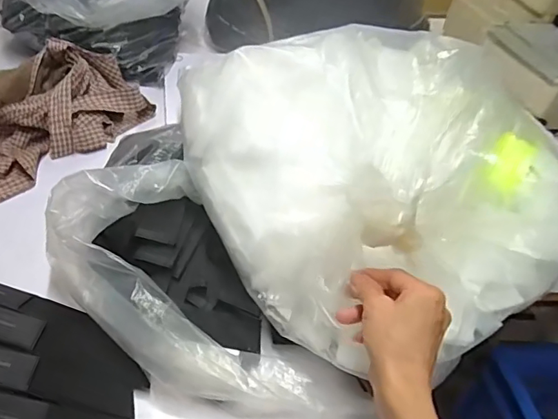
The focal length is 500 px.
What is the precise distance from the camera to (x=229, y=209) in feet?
1.626

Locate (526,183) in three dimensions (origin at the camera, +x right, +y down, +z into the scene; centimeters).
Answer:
(22.6, -2.5, 53.7)

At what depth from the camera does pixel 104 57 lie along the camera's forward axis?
78.9 cm

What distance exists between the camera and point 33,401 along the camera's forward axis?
43.3cm

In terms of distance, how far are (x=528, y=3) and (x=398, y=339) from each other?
3.095ft

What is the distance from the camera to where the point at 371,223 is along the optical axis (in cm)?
45.1

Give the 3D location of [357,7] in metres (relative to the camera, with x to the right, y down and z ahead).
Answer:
(0.124, -0.351, 0.913)

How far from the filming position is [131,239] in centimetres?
53.2

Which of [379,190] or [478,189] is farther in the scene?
[478,189]

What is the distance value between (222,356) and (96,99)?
49.9 centimetres

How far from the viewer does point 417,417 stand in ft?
1.194

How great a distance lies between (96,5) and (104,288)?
1.845ft

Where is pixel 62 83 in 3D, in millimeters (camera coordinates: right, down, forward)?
(-339, -199, 725)

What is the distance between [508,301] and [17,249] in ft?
1.796

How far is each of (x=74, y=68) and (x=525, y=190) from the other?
2.025 ft

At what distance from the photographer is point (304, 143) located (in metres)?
0.491

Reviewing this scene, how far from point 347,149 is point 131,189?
22.8cm

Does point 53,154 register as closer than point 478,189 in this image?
No

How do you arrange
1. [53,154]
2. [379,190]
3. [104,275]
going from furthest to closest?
[53,154]
[104,275]
[379,190]

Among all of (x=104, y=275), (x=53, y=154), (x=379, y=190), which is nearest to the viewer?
(x=379, y=190)

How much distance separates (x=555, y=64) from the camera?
3.080 feet

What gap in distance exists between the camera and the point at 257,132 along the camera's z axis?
0.493 m
